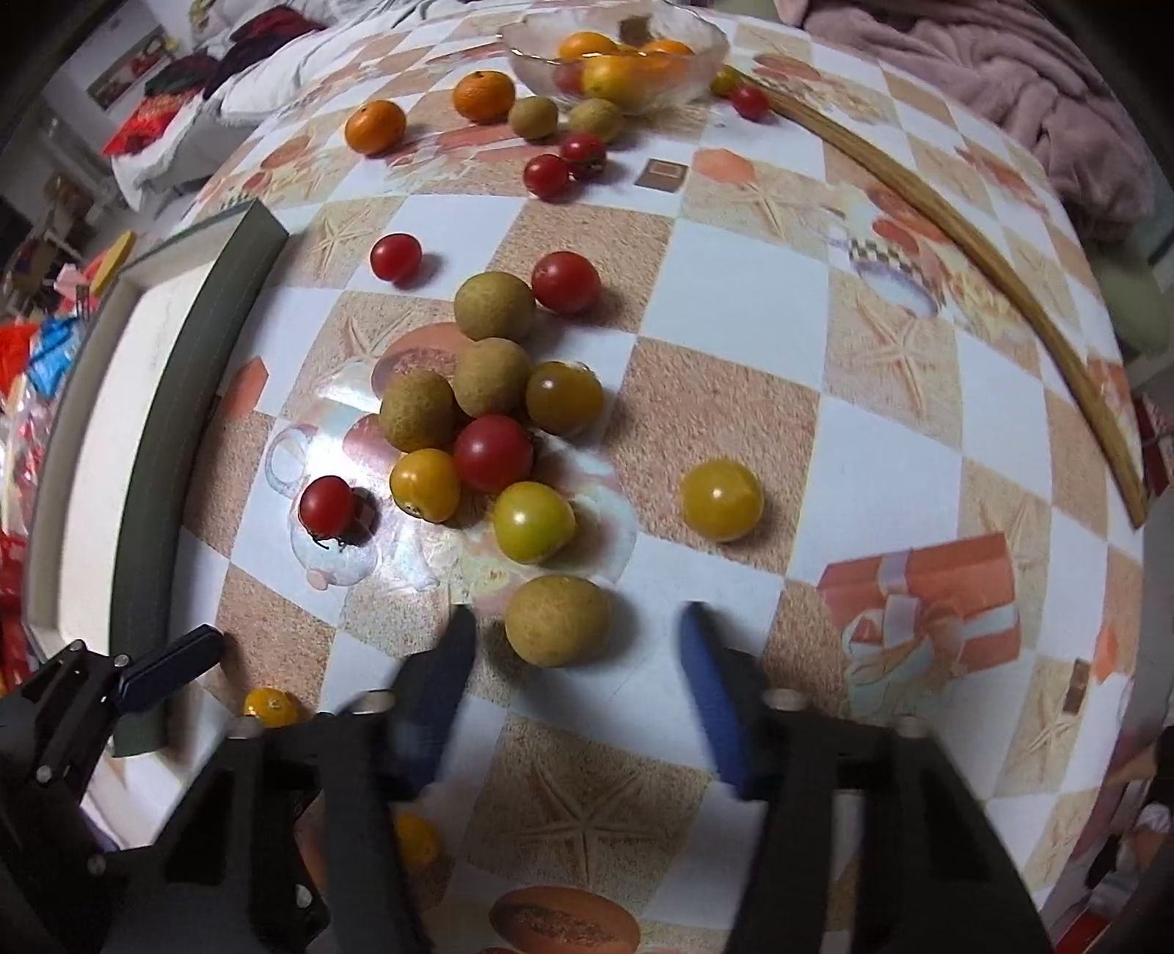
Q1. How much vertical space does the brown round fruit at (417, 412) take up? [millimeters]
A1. 20

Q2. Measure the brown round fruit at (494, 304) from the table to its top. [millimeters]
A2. 25

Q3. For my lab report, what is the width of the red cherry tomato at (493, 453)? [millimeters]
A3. 23

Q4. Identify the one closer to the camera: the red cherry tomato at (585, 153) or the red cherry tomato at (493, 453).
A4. red cherry tomato at (493, 453)

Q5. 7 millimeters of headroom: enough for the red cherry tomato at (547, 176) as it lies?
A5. no

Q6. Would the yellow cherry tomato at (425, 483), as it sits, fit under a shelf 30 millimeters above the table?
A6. yes

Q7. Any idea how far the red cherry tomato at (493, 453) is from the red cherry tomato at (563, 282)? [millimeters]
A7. 60

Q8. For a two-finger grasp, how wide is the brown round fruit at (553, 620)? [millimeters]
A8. 27

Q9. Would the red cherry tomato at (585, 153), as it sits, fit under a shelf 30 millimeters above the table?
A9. yes

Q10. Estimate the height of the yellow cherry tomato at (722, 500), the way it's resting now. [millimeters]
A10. 19

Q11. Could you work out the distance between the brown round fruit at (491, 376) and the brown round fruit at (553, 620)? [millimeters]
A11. 69

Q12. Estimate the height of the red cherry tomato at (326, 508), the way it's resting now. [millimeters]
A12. 16

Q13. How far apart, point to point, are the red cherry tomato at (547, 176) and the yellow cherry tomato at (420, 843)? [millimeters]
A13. 247

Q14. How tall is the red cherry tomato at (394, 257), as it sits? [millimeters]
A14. 18

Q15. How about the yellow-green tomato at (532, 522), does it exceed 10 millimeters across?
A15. yes

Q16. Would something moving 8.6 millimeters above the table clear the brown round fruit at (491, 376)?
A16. no

